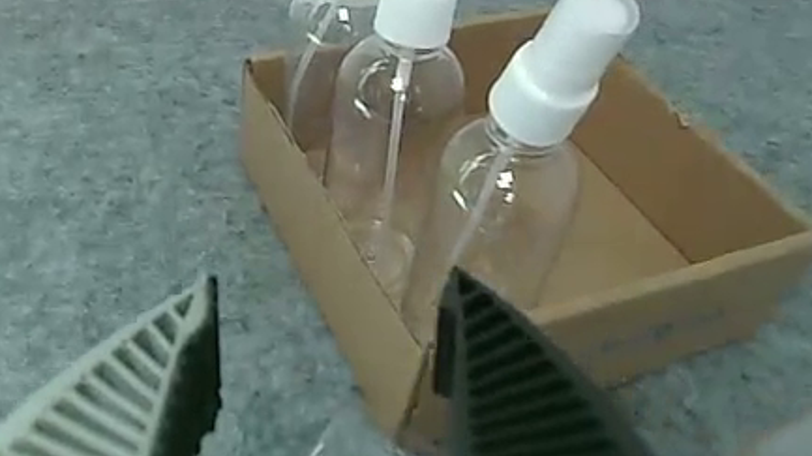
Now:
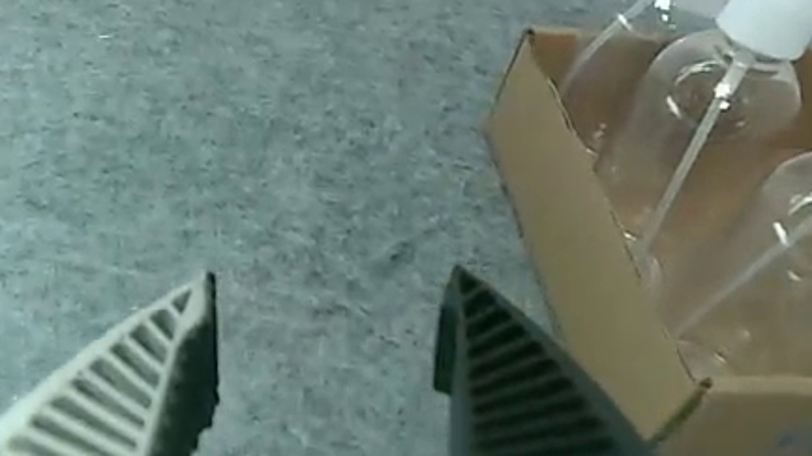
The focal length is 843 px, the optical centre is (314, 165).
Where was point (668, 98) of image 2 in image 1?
[356, 101]
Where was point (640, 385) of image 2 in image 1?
[391, 361]
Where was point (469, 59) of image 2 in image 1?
[216, 93]
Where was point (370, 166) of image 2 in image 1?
[133, 220]
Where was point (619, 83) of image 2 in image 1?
[331, 92]
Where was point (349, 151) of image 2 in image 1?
[110, 211]
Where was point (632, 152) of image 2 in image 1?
[348, 154]
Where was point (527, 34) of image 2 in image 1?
[247, 64]
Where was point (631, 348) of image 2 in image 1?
[377, 329]
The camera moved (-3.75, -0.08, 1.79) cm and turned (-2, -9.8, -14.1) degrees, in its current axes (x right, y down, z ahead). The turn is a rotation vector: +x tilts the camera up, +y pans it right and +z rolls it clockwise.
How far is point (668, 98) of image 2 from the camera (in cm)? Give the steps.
Same point in image 1: (356, 101)
Lens distortion: small
With the camera's turn undone = (356, 101) rotated by (2, 9.8, 14.1) degrees = (521, 100)
Disparity in x = 521 - 668 = -147 px
Pixels from centre = 521 - 314 = 207 px
Depth = (focal length * move right - pixels from centre * move ahead) / disparity = (843 * (-3.75) - 207 * 1.79) / (-147) = (-3161.25 - 370.53) / (-147) = -3531.78 / (-147) = 24.0 cm
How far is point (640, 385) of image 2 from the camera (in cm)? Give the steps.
Same point in image 1: (391, 361)
Lens distortion: small
With the camera's turn undone = (391, 361) rotated by (2, 9.8, 14.1) degrees = (489, 366)
Disparity in x = 489 - 640 = -151 px
Pixels from centre = 489 - 314 = 175 px
Depth = (focal length * move right - pixels from centre * move ahead) / disparity = (843 * (-3.75) - 175 * 1.79) / (-151) = (-3161.25 - 313.25) / (-151) = -3474.5 / (-151) = 23.0 cm
